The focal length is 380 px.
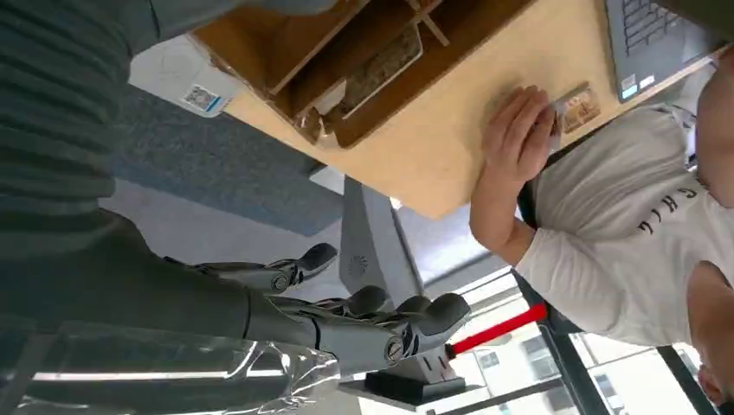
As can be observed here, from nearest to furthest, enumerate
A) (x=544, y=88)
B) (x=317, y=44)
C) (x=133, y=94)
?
1. (x=317, y=44)
2. (x=544, y=88)
3. (x=133, y=94)

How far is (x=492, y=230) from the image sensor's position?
2.359 feet

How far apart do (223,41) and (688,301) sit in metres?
0.883

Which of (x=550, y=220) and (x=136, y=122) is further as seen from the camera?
(x=136, y=122)

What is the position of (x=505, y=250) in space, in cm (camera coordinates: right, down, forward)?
(28.5, 8.2, 76.9)

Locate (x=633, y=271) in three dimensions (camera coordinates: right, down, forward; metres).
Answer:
(0.523, 0.119, 0.730)

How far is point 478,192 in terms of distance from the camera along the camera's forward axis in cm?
67.2

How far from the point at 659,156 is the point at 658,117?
0.098 metres

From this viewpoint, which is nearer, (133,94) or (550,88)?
(550,88)

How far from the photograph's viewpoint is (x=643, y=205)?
2.506 ft

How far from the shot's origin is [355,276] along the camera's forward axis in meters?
1.488

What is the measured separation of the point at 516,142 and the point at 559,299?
428mm

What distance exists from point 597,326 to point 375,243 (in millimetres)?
865

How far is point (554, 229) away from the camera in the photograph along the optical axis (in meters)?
0.837

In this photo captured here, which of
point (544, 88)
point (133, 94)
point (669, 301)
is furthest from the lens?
point (133, 94)

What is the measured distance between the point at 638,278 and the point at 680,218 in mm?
162

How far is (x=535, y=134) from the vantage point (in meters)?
0.479

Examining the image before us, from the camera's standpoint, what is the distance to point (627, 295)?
72.0 cm

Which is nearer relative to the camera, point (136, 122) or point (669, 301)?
point (669, 301)

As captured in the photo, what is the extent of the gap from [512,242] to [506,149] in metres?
0.316

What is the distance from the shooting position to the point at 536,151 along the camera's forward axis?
1.588 feet

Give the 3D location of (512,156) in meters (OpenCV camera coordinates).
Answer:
(0.193, -0.072, 0.497)

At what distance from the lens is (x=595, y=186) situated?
0.796 metres
